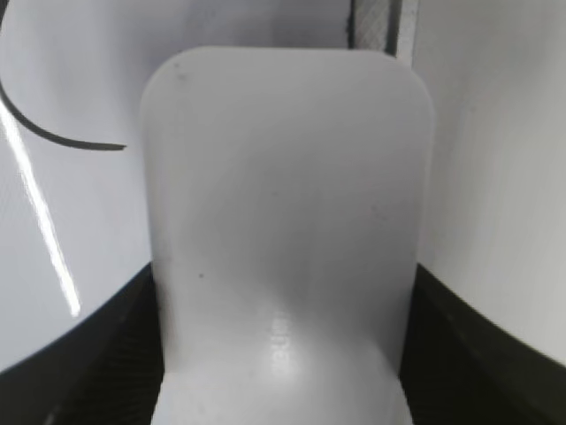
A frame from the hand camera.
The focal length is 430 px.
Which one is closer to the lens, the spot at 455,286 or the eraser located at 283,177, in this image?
eraser located at 283,177
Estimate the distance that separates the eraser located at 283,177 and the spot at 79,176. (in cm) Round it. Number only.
9
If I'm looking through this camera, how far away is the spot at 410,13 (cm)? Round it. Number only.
12
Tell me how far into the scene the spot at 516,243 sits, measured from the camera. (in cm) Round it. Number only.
17
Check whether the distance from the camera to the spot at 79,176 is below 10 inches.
yes
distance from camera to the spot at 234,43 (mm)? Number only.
127
